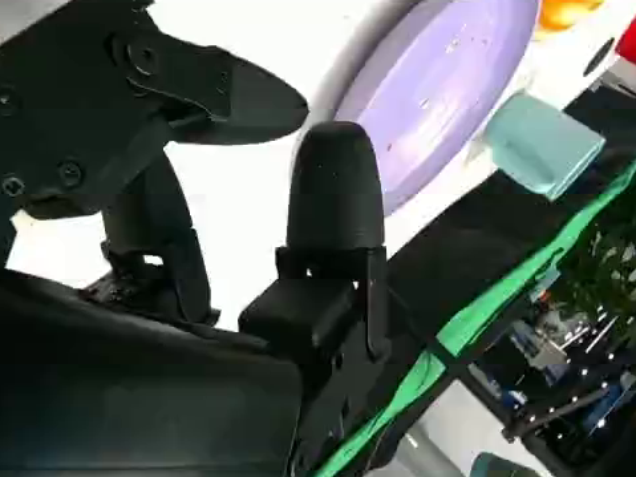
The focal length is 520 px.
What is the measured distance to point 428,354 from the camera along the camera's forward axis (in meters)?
0.92

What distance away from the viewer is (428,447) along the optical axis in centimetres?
161.2

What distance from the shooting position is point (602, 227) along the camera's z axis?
404.8 cm

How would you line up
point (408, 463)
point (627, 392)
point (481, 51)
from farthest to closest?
point (627, 392)
point (408, 463)
point (481, 51)

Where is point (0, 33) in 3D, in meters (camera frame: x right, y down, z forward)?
(-0.088, -0.057, 0.142)

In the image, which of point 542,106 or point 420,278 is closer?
point 542,106

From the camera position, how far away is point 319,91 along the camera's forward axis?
26.9 centimetres

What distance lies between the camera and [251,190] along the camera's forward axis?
0.29 metres

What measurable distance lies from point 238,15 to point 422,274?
79.2 cm

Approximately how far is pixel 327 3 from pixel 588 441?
609.3cm

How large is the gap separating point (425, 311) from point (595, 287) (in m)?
3.85

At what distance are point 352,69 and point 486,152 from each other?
0.37 m

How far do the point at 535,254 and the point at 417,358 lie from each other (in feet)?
1.00

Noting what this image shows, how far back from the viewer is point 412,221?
578 mm

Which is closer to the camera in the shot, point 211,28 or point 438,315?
point 211,28

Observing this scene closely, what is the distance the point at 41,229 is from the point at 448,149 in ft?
1.05

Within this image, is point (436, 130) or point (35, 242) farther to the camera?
point (436, 130)

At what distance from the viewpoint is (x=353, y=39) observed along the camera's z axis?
0.855 ft

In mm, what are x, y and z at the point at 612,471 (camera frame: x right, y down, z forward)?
(2851, 2253, 5001)

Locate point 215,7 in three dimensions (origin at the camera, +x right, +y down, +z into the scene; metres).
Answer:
(-0.037, -0.083, 0.187)

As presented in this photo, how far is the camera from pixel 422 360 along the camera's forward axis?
35.89 inches

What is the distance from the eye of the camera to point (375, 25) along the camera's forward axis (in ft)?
0.87

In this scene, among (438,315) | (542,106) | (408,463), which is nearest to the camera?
(542,106)
